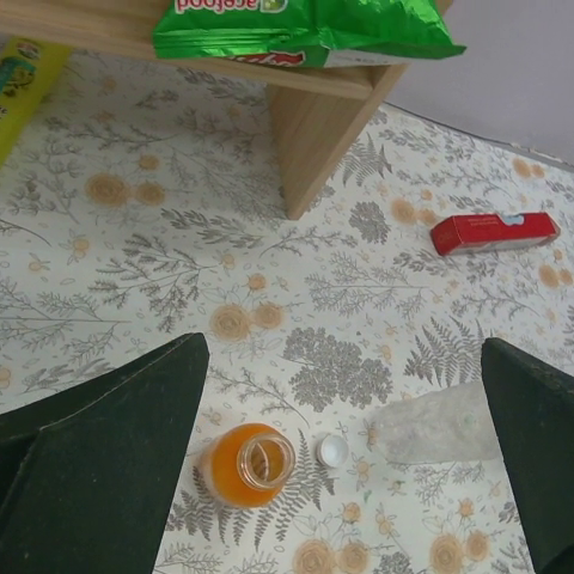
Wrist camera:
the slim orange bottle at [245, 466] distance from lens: 12.8 inches
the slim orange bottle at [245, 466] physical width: 2.7 inches
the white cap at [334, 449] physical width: 1.2 inches
